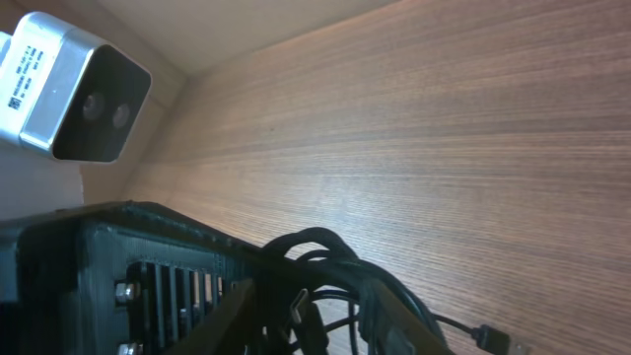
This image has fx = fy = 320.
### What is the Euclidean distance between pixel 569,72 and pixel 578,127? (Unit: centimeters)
About 6 centimeters apart.

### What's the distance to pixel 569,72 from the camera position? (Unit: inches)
It's 10 inches away.

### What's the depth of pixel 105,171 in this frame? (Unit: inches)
Looks like 29 inches.

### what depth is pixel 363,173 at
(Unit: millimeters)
350 millimeters from the camera.

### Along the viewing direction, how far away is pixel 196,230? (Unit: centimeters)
I'd say 13 centimeters.

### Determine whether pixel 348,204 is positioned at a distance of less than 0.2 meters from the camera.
No.

